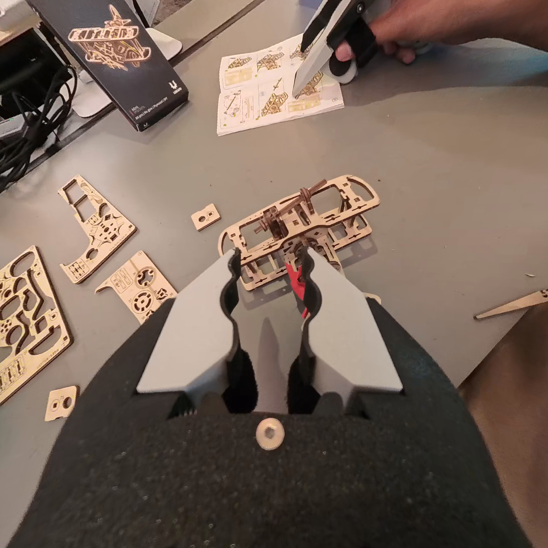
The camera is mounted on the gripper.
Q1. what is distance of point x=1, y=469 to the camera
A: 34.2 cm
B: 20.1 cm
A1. B

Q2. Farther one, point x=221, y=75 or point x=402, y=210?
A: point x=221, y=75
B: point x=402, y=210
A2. A

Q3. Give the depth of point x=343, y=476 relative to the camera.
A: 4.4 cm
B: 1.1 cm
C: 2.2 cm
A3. A

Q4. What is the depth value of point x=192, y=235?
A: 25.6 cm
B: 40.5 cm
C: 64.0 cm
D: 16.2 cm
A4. A

